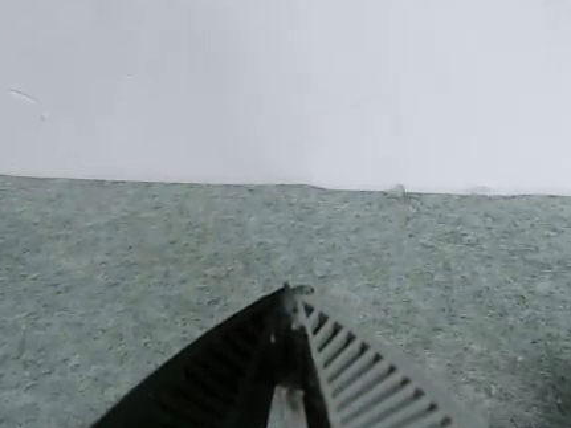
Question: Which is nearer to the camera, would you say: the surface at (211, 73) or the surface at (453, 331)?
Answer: surface at (453, 331)

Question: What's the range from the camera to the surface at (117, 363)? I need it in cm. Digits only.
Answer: 30.6

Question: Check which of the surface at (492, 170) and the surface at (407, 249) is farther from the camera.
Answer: surface at (492, 170)

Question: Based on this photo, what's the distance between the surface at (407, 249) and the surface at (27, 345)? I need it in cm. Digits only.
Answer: 22.8

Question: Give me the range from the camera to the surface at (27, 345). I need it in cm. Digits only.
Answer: 32.2

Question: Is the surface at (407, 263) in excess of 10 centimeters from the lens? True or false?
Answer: true

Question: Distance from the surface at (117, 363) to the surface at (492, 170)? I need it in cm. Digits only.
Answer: 29.6

